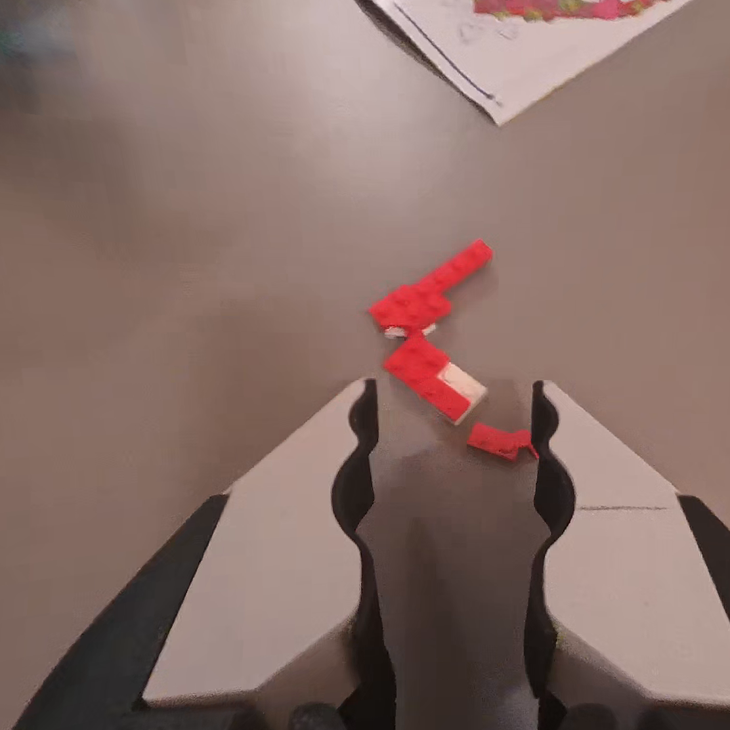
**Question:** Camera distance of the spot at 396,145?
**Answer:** 9 inches

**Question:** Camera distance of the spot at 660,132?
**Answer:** 8 inches

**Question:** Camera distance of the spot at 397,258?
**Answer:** 8 inches

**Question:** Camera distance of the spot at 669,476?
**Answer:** 6 inches

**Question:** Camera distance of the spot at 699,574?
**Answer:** 3 inches

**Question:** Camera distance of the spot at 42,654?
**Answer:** 7 inches

